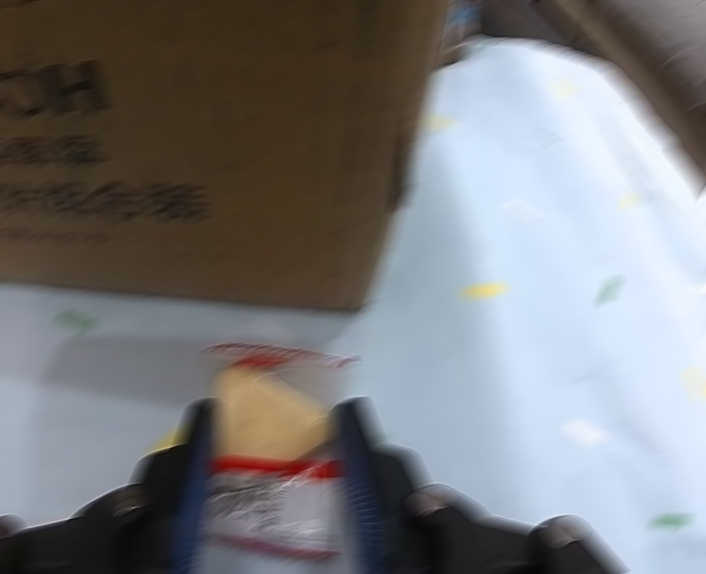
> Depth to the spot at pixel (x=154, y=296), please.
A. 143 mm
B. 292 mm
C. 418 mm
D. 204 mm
A.
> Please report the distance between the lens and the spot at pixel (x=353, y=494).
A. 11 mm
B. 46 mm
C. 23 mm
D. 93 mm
D.
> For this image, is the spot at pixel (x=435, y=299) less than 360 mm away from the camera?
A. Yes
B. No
A.
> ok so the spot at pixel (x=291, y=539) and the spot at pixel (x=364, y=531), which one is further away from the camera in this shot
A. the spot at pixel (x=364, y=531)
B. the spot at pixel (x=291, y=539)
B.
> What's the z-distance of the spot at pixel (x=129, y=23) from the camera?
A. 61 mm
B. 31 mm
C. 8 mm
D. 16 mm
A.
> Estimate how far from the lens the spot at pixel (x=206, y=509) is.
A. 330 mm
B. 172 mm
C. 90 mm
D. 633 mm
C.
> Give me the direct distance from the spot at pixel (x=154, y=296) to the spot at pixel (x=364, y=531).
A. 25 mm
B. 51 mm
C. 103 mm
C.
